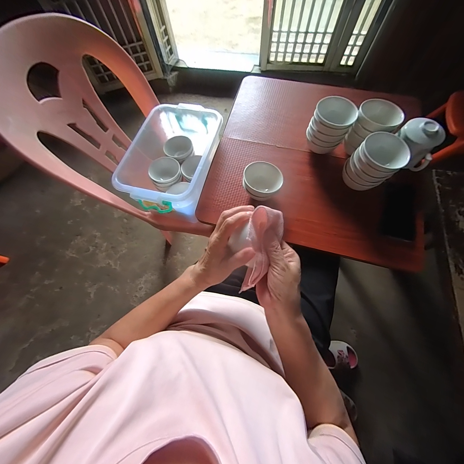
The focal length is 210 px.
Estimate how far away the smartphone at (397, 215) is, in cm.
54.0
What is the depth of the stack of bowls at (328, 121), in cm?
55.9
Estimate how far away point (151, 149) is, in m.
0.57
